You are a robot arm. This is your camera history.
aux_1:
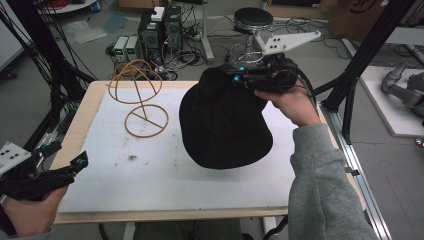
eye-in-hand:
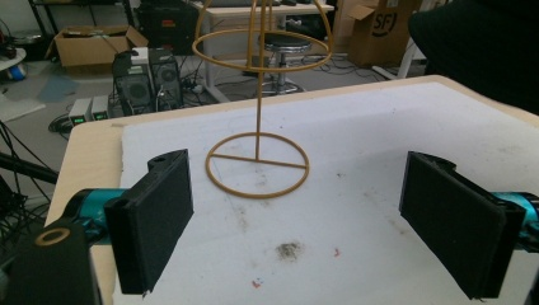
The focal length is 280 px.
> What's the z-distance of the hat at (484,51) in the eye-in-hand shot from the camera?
238 mm.
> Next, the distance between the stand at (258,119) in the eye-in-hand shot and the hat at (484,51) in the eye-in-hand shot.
261 mm.
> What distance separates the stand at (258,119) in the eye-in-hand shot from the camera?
398 mm.
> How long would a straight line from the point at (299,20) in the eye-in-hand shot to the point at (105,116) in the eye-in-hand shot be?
1491 mm.
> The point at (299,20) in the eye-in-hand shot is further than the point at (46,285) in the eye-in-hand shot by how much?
2032 mm.
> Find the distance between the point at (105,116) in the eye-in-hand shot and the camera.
1538 mm.
